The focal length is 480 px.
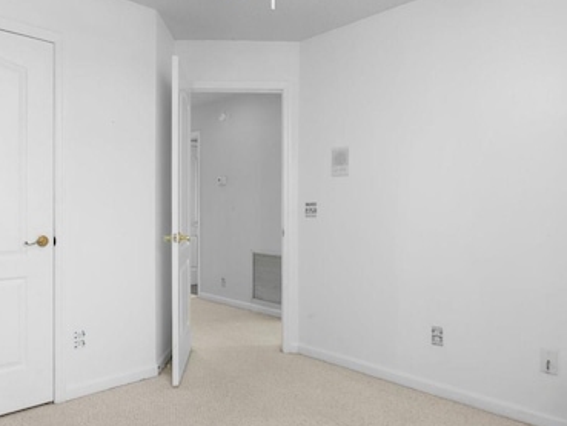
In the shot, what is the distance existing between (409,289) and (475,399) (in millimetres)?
763

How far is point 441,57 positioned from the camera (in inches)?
121

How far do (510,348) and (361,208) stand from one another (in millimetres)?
1333

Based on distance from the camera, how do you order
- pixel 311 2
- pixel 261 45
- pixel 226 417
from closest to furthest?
pixel 226 417, pixel 311 2, pixel 261 45

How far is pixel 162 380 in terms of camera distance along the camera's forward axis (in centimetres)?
328

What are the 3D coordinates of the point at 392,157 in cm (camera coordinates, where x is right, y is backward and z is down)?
(75, -333, -38)

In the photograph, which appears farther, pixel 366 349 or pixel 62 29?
pixel 366 349

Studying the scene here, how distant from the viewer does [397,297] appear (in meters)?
3.30

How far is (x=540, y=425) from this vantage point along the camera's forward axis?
2581mm

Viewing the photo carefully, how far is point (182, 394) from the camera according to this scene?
301 centimetres

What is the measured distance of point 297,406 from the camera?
283 cm

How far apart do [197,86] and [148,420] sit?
8.19 ft

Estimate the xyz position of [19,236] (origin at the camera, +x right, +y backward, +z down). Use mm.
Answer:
(-1498, -2757, 132)

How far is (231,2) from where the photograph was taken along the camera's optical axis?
315cm

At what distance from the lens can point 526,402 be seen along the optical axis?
2.66 meters

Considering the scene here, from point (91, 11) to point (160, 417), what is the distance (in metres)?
2.47

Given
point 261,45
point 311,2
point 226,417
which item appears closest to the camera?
point 226,417

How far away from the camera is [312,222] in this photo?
3.85 meters

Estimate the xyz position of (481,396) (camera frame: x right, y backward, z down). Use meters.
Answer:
(1.18, -2.84, 1.08)

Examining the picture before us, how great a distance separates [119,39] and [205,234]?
338 centimetres

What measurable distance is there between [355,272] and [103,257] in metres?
1.75

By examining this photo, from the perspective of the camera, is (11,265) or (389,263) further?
(389,263)
